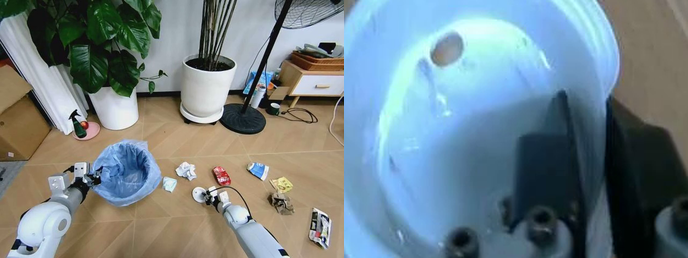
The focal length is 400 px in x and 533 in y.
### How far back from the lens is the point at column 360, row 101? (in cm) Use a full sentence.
The photo places the point at column 360, row 101 at a depth of 14.5 cm.

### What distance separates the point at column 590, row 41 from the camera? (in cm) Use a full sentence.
In this image, the depth of the point at column 590, row 41 is roughly 14.1 cm.

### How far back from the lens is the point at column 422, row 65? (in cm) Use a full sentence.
The point at column 422, row 65 appears at a camera distance of 15.0 cm.

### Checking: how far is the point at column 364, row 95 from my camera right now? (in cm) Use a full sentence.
The camera's distance to the point at column 364, row 95 comes out to 14.6 cm.

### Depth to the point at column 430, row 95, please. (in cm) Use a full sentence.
The depth of the point at column 430, row 95 is 14.8 cm.

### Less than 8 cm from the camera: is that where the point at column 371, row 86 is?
No.

